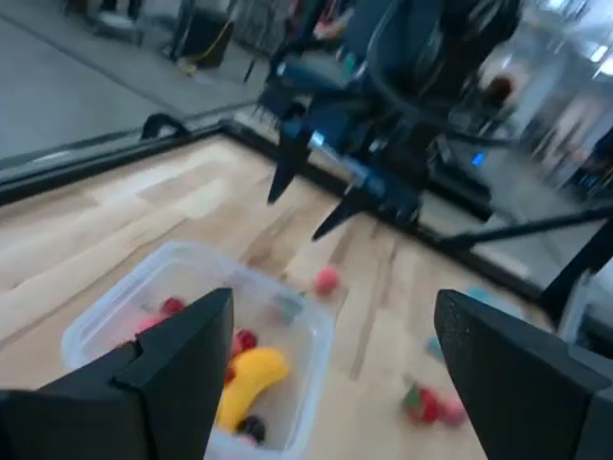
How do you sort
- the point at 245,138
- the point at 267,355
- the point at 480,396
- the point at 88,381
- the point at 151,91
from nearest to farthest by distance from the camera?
the point at 88,381, the point at 480,396, the point at 267,355, the point at 245,138, the point at 151,91

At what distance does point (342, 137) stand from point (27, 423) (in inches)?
12.37

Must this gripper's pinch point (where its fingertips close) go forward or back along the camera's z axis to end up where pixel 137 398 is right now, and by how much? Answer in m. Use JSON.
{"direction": "back", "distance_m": 0.054}

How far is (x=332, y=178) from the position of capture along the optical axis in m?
0.815

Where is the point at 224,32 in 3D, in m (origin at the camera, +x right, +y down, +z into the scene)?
(-0.873, -2.087, 4.358)

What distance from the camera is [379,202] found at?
36.6 cm

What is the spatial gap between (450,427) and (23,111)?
2742 mm

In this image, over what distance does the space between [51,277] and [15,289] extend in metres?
0.031

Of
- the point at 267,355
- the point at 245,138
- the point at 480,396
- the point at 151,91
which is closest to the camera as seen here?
the point at 480,396

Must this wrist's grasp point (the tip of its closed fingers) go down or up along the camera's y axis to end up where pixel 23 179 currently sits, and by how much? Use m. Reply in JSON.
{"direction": "up", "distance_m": 0.077}

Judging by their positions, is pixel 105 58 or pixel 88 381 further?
pixel 105 58

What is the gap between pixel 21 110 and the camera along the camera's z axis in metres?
2.326

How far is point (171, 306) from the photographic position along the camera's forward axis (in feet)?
1.312

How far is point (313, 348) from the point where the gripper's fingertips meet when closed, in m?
0.303

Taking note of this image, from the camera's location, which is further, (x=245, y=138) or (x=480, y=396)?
(x=245, y=138)

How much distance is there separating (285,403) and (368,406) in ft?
0.299

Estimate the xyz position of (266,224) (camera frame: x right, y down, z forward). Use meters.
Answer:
(-0.060, -0.008, 0.612)

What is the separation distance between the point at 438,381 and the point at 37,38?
158.04 inches

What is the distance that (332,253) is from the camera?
24.76 inches

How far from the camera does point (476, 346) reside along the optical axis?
0.285ft

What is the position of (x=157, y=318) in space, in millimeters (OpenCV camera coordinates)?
(-142, 84, 389)

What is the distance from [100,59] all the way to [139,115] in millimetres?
1014

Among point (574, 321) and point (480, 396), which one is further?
point (574, 321)

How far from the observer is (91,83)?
2.995 meters

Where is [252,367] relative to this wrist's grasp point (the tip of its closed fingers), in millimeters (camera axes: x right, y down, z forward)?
(-56, 101, 254)

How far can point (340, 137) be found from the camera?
1.090 feet

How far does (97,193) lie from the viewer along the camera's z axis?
503 mm
